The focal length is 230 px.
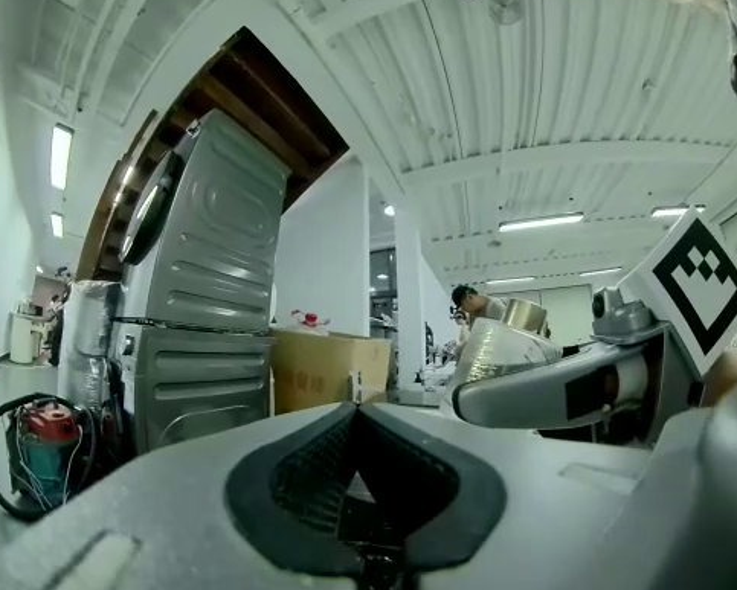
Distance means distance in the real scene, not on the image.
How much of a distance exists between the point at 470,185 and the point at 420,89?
1.392 metres

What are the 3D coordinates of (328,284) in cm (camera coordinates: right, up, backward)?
(-29.8, 8.1, -170.9)

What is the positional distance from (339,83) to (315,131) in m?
0.512

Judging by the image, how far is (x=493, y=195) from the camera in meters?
2.597

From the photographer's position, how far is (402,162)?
2.138m

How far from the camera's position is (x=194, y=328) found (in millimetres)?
584

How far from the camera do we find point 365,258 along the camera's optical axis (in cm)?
169.8

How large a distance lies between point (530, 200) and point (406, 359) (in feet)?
8.584

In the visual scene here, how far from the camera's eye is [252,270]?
80.9cm

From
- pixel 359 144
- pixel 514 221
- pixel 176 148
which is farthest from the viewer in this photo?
pixel 514 221

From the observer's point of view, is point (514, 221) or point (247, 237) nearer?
point (247, 237)

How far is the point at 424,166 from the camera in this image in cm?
220.1

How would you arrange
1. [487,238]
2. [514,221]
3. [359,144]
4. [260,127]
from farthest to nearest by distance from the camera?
[487,238] → [514,221] → [359,144] → [260,127]

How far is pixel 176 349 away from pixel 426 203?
9.970 ft

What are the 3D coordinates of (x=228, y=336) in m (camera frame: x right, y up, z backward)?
(-0.474, -0.141, -0.693)

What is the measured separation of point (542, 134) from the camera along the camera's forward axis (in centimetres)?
160.6

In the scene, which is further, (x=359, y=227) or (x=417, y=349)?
(x=417, y=349)

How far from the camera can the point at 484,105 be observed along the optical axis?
1.430m

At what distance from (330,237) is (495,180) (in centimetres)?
202.6

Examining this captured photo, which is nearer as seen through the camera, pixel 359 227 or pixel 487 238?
pixel 359 227

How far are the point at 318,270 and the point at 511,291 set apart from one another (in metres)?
5.095

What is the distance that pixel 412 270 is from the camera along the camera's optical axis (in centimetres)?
241.0

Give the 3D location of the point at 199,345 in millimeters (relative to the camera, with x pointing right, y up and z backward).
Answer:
(-517, -157, -593)
